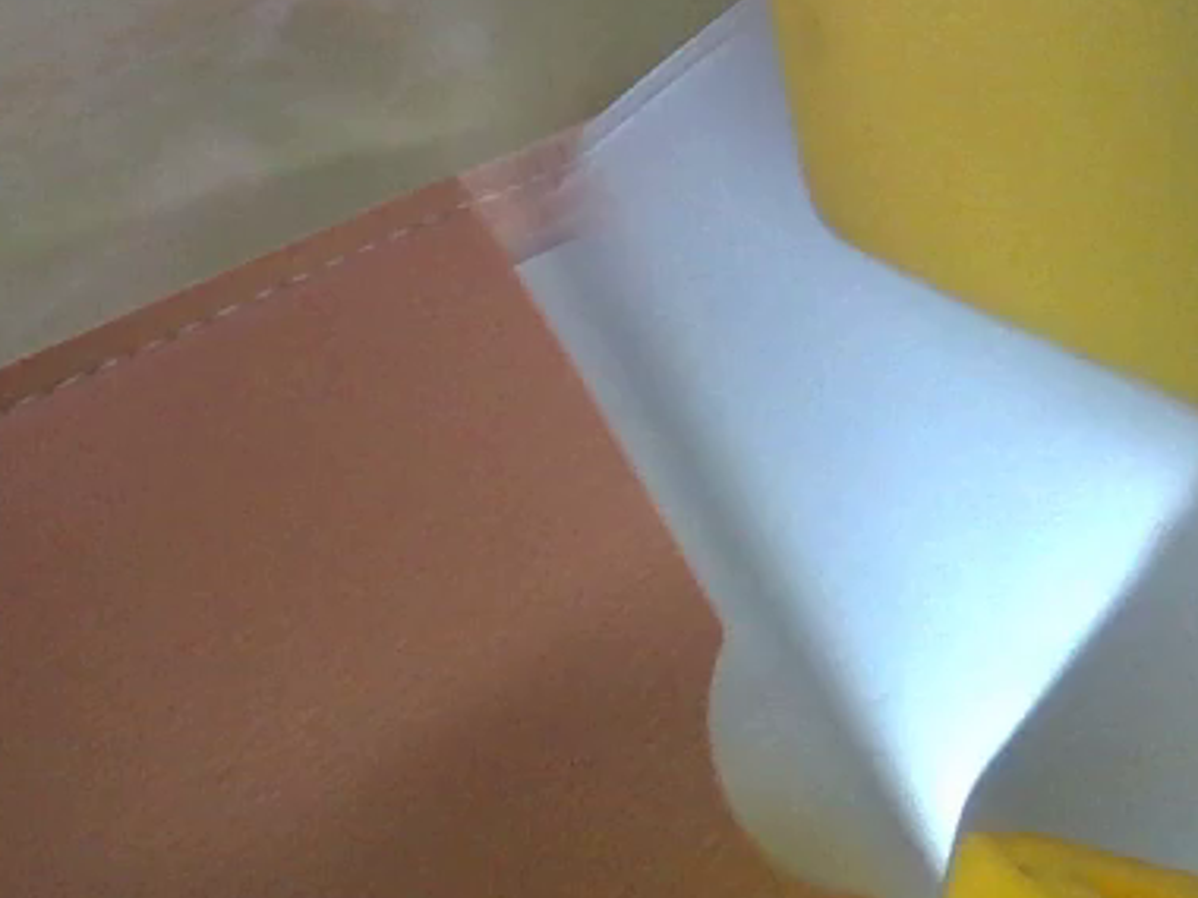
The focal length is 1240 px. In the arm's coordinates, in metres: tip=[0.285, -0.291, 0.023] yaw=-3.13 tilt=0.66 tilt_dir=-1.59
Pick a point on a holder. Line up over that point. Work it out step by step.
Holder: at (304, 748)
Where the gripper would land: (471, 814)
Error right in the image: about -0.011 m
Error up in the image: about 0.006 m
Image right, in the arm's axes = (cos(yaw), sin(yaw)) = (cos(-3.13), sin(-3.13)) = (-1.000, -0.012)
Image up, in the arm's axes = (-sin(yaw), cos(yaw)) = (0.012, -1.000)
Move = error right * image right + error up * image up = -0.011 * (-1.000, -0.012) + 0.006 * (0.012, -1.000) = (0.011, -0.006) m
New position = tip + move = (0.285, -0.291) + (0.011, -0.006) = (0.296, -0.297) m
Distance to move = sqrt(0.011^2 + (-0.006)^2) = 0.013 m
Lined up to begin with (within 0.02 m)? 0.013 < 0.02, so yes
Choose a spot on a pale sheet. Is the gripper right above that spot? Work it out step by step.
Pale sheet: at (868, 493)
Where the gripper would land: (471, 814)
Error right in the image: about 0.032 m
Error up in the image: about 0.026 m
Image right, in the arm's axes = (cos(yaw), sin(yaw)) = (cos(-3.13), sin(-3.13)) = (-1.000, -0.012)
Image up, in the arm's axes = (-sin(yaw), cos(yaw)) = (0.012, -1.000)
Move = error right * image right + error up * image up = 0.032 * (-1.000, -0.012) + 0.026 * (0.012, -1.000) = (-0.032, -0.026) m
New position = tip + move = (0.285, -0.291) + (-0.032, -0.026) = (0.253, -0.317) m
Distance to move = sqrt((-0.032)^2 + (-0.026)^2) = 0.041 m
Lined up (within 0.02 m)? 0.041 >= 0.02, so no
